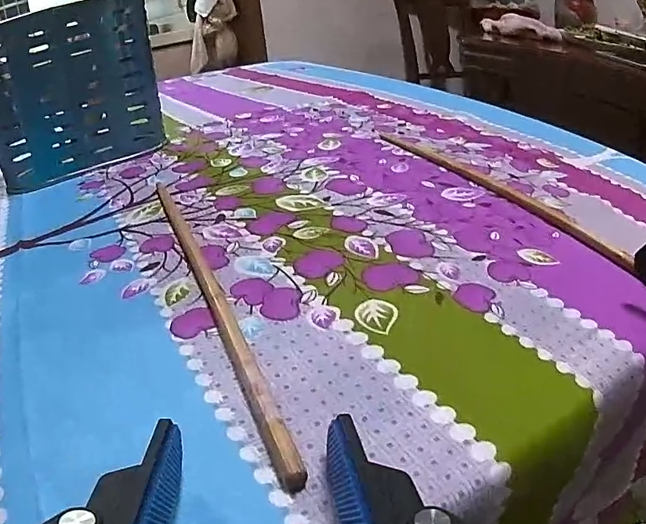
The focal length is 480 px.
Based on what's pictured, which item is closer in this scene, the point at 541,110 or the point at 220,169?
the point at 220,169

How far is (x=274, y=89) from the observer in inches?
22.85

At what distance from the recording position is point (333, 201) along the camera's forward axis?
27.1 cm

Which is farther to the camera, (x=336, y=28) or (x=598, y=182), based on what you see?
(x=336, y=28)

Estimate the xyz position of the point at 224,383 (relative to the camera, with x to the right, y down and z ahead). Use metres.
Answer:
(-0.032, 0.040, 0.153)

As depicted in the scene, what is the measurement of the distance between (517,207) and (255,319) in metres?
0.167

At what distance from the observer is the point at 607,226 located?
0.243 m

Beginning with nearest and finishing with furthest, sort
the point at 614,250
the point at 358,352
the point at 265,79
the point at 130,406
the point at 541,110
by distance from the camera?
the point at 130,406 → the point at 358,352 → the point at 614,250 → the point at 265,79 → the point at 541,110

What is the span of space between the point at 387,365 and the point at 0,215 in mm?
301

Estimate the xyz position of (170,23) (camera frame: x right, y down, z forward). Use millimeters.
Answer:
(-716, -1217, 2125)

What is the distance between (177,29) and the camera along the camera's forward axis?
2.072 metres

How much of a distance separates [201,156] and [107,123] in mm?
84

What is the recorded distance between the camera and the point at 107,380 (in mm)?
154

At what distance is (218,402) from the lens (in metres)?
0.146

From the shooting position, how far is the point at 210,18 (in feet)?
4.946

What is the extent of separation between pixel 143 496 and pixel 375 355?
9.5 cm

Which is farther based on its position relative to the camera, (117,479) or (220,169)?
(220,169)

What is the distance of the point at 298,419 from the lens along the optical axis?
0.140 meters

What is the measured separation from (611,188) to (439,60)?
1.918 meters

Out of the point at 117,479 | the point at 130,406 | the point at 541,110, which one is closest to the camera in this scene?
the point at 117,479

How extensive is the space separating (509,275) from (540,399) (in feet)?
0.242

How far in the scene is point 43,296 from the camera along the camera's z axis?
0.662 ft

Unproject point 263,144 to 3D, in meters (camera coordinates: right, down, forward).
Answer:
(-0.046, -0.094, 0.375)
